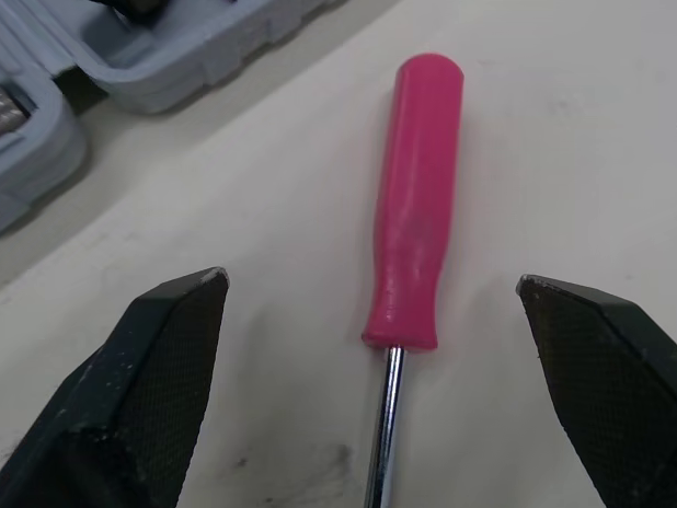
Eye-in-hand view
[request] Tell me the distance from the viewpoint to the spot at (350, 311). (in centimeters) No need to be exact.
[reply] About 11 cm.
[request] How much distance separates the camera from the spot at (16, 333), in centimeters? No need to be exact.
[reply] Its depth is about 11 cm.
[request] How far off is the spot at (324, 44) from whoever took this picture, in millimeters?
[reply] 143 mm, roughly.
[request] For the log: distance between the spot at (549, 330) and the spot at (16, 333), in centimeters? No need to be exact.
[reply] About 13 cm, straight-line.
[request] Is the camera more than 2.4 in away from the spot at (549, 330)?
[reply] Yes.
